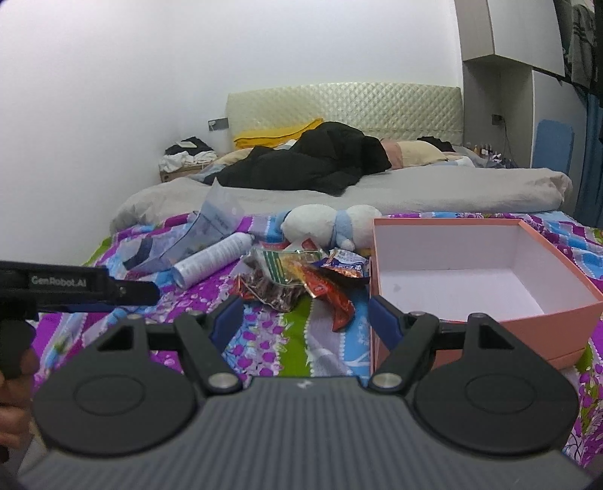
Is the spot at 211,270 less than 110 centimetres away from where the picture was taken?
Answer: yes
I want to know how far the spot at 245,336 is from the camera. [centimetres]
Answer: Roughly 41 centimetres from the viewpoint.
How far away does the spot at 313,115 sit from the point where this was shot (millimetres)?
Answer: Roughly 1926 millimetres from the viewpoint.
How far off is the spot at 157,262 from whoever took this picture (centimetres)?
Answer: Roughly 57 centimetres from the viewpoint.
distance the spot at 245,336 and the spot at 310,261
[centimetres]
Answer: My estimate is 22 centimetres.
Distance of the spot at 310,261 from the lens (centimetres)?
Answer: 57 centimetres or so.
